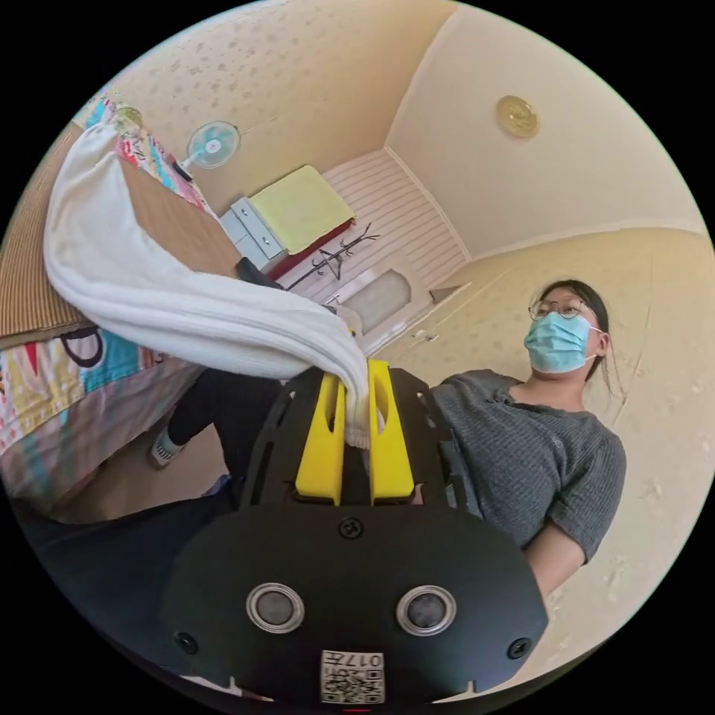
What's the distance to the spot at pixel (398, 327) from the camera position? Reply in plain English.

The distance from the camera to the spot at pixel (398, 327) is 283.0 centimetres.

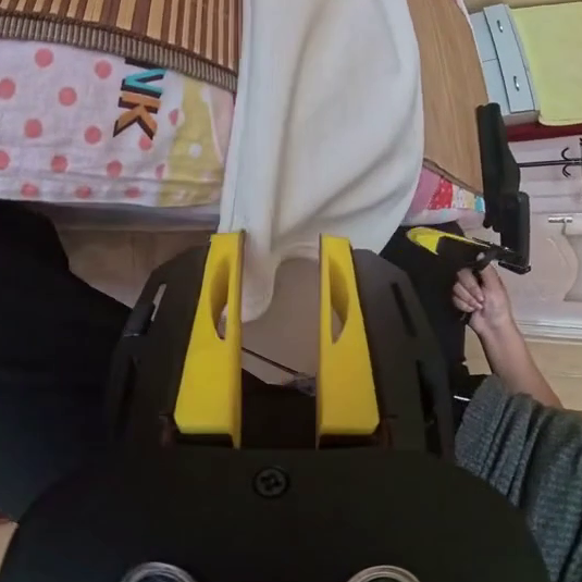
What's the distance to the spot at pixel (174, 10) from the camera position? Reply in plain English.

The distance from the camera to the spot at pixel (174, 10) is 11.8 centimetres.

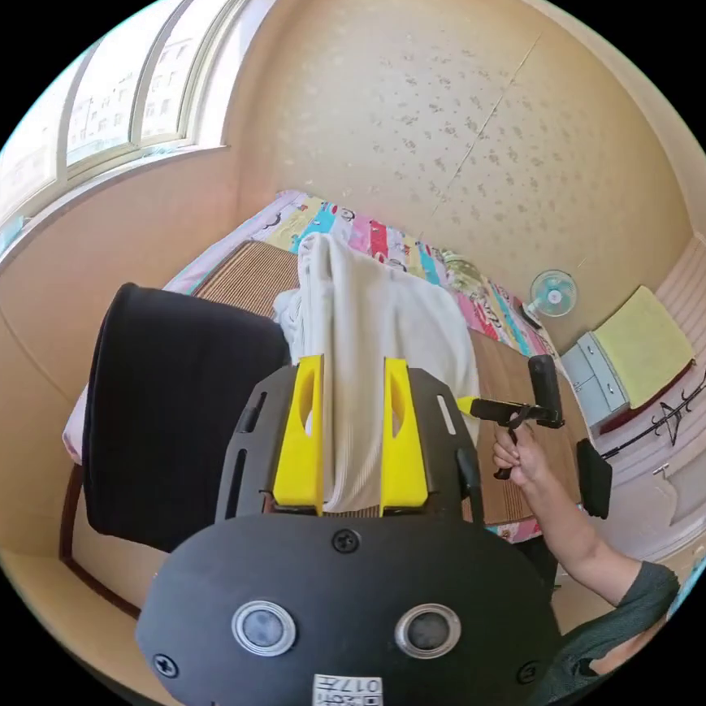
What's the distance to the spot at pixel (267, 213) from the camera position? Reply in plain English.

The distance from the camera to the spot at pixel (267, 213) is 101.9 centimetres.

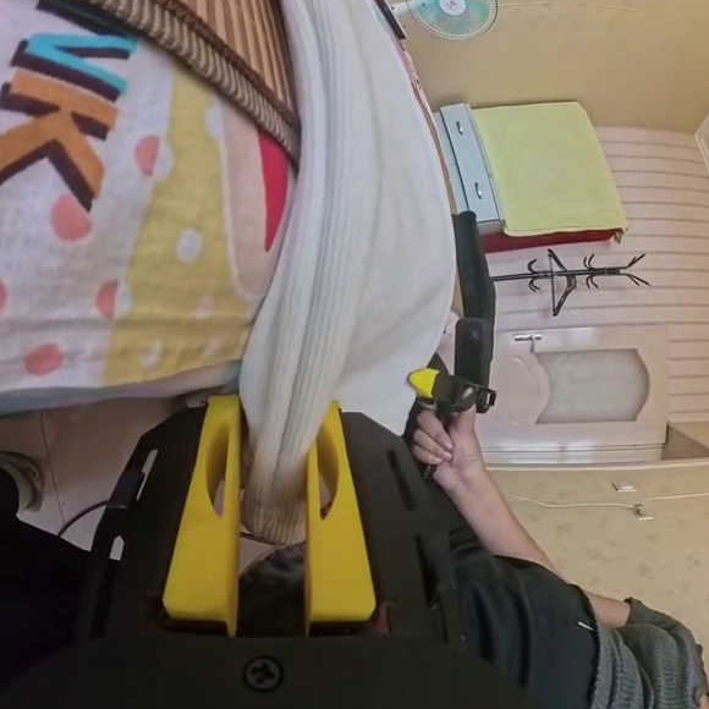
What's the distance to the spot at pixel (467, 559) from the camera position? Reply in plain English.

The distance from the camera to the spot at pixel (467, 559) is 35.4 centimetres.

